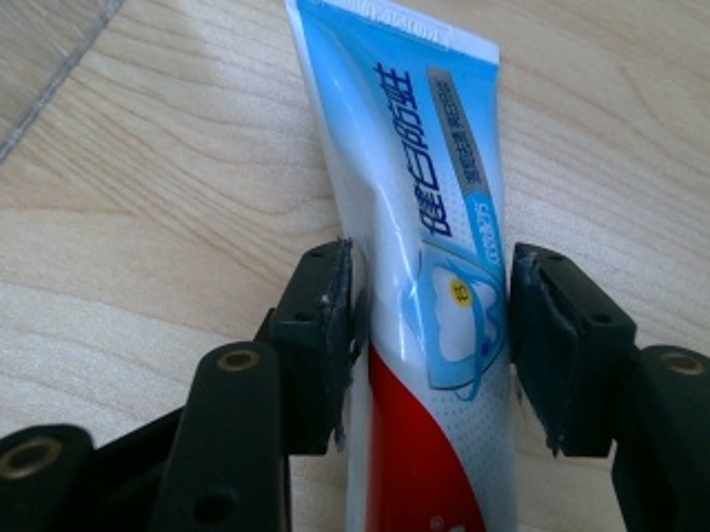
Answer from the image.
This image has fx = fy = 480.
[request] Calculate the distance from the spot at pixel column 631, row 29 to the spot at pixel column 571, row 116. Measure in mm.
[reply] Somewhere around 33 millimeters.
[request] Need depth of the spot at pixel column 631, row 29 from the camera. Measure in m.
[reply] 0.130 meters.
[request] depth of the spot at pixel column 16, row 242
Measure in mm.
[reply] 123 millimeters.
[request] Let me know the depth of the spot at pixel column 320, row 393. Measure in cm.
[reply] The camera is 7.5 centimeters from the spot at pixel column 320, row 393.
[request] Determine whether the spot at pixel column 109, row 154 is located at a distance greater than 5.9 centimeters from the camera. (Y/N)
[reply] Y
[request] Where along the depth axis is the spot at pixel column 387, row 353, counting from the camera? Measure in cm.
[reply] Around 8.0 centimeters.
